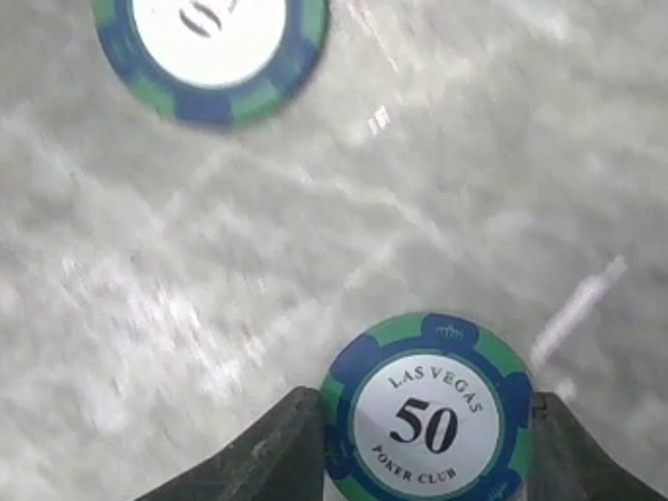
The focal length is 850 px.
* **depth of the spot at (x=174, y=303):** 16.0 centimeters
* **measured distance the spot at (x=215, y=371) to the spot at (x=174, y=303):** 1.4 centimeters
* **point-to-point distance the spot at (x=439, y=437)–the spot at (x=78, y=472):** 6.9 centimeters
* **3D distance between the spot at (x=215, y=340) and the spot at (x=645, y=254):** 7.9 centimeters
